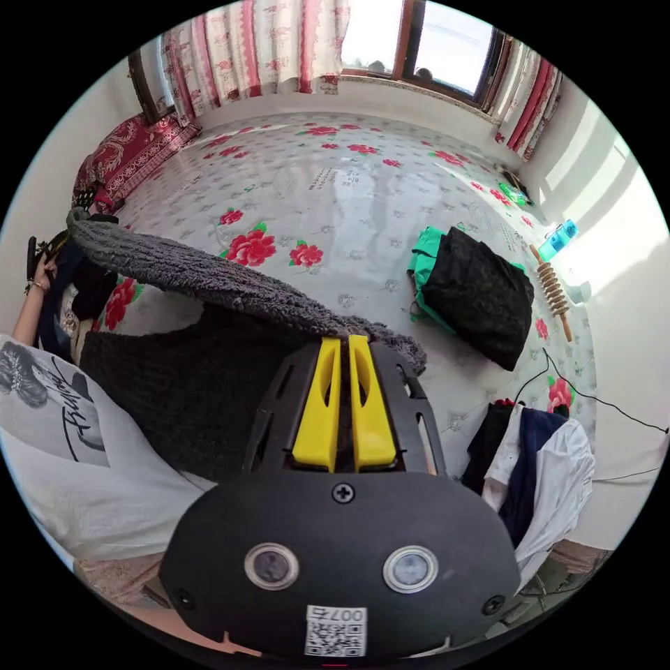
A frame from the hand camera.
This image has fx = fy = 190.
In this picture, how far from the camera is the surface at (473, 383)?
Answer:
0.394 m
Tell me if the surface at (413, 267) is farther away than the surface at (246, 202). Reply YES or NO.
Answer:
NO
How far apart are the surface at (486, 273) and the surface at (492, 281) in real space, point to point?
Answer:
0.024 m
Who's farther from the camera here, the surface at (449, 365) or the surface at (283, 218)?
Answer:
the surface at (283, 218)
